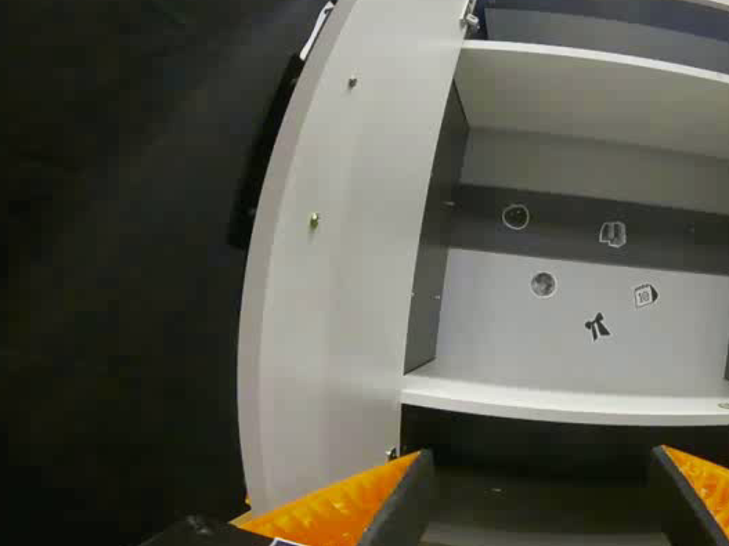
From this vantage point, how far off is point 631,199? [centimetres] Around 63.4 cm
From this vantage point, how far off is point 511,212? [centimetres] Around 71.6 cm
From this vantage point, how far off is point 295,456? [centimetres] Around 25.9 cm
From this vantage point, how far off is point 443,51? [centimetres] Around 46.8 cm
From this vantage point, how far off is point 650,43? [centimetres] Around 56.8 cm
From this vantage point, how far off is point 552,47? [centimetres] Around 48.0 cm
